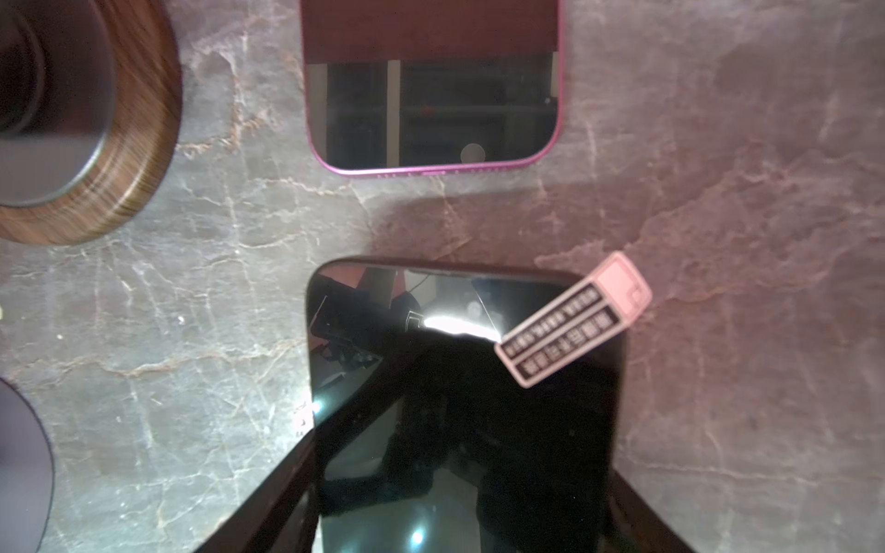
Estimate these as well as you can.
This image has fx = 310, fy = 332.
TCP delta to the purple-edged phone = right 0.1 cm, then up 9.2 cm, then forward 3.6 cm
